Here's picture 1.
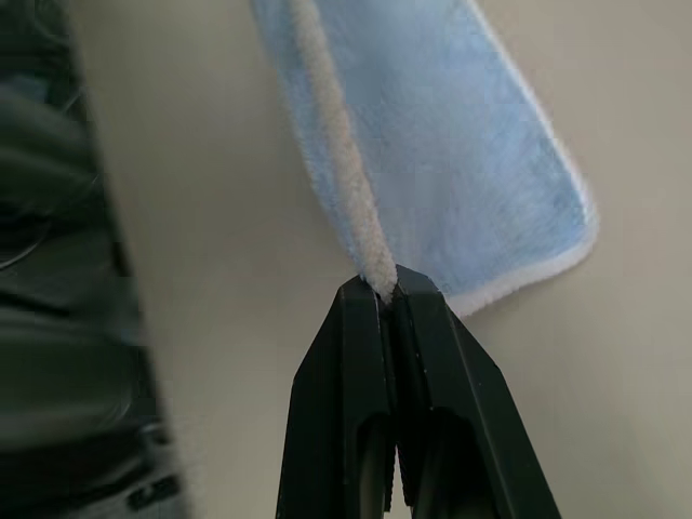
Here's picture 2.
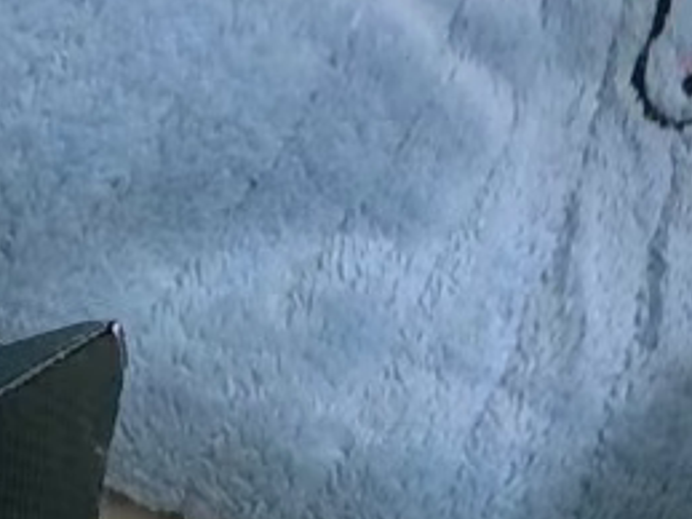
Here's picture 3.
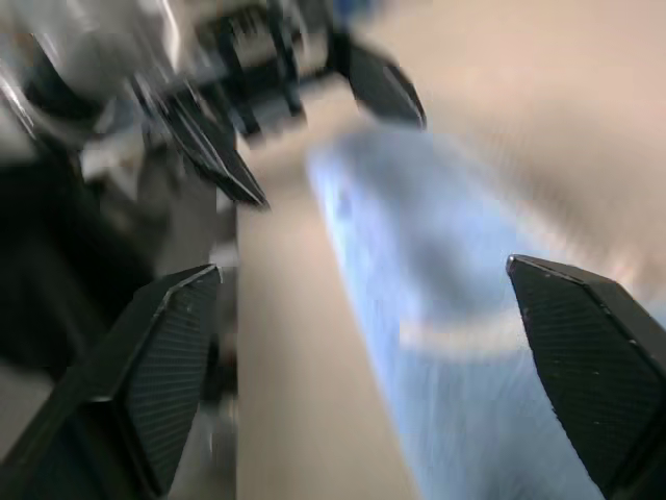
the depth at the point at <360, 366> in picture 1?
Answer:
63 millimetres from the camera.
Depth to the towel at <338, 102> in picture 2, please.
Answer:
About 121 millimetres.
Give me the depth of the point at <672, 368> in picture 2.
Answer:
111 millimetres or so.
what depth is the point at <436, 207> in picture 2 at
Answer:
Depth: 119 millimetres.
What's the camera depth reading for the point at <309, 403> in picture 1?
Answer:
The depth is 61 millimetres.
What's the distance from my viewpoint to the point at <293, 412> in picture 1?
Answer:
The point at <293, 412> in picture 1 sits about 61 millimetres away.
